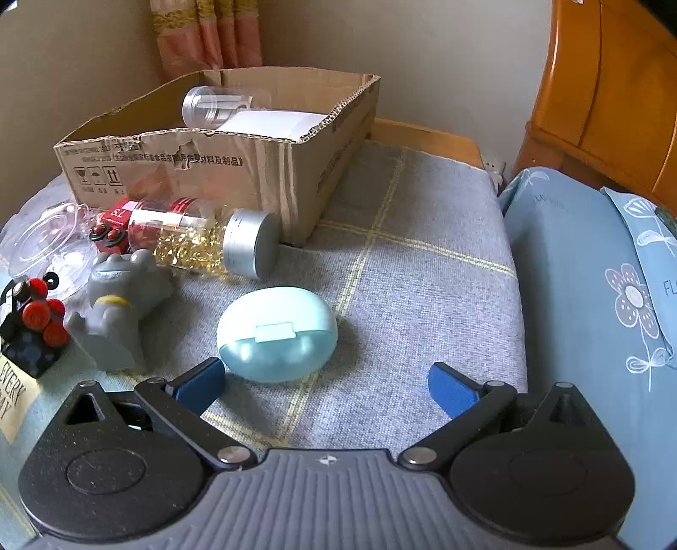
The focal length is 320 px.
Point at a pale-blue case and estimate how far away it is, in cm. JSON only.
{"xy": [277, 334], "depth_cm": 13.4}
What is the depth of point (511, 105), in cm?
62.5
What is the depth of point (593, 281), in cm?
33.9
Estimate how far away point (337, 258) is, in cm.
20.2
